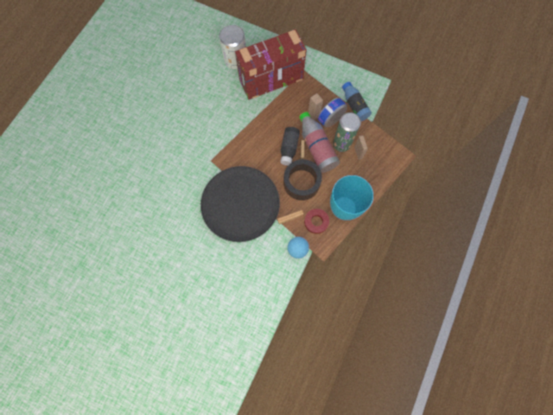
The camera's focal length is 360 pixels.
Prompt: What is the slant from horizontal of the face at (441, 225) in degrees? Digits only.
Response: 90

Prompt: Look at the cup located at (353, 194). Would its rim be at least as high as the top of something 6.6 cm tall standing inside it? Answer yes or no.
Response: yes

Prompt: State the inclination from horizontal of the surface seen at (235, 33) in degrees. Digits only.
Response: 0

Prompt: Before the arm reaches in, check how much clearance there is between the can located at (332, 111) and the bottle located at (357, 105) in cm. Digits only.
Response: 2.4

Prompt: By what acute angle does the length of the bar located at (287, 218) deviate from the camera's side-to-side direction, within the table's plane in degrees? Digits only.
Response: 20

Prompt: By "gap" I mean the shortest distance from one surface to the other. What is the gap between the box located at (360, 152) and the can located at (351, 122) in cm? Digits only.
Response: 1.0

